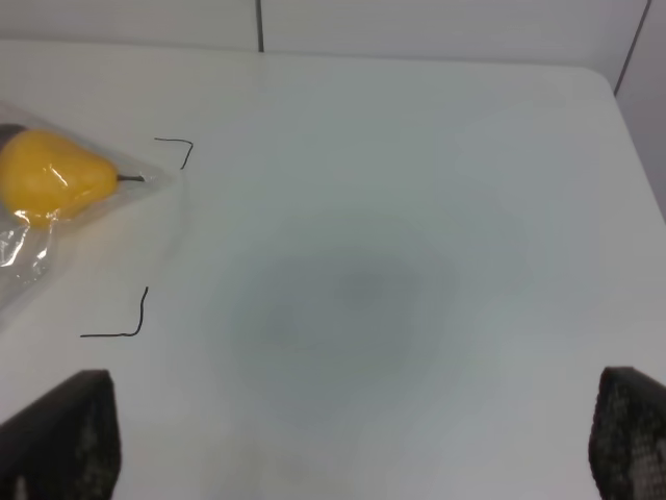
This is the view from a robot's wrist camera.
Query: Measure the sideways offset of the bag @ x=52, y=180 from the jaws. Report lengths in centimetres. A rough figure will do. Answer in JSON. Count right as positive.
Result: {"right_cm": -21}
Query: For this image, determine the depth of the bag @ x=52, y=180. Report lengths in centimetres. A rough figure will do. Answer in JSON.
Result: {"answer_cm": 50}
